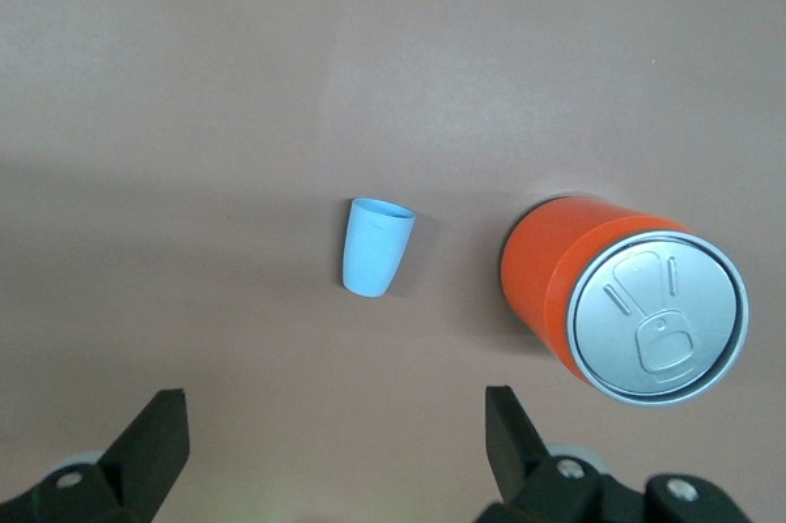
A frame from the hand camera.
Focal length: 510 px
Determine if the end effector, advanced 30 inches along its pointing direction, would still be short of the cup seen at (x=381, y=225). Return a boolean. False
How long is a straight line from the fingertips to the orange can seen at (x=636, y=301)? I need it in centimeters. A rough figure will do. Approximately 37 centimeters
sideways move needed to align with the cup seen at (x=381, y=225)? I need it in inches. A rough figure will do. Right: 1 inch
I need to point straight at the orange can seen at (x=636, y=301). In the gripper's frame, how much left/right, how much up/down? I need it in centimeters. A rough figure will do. Right: 25 centimeters, down: 5 centimeters
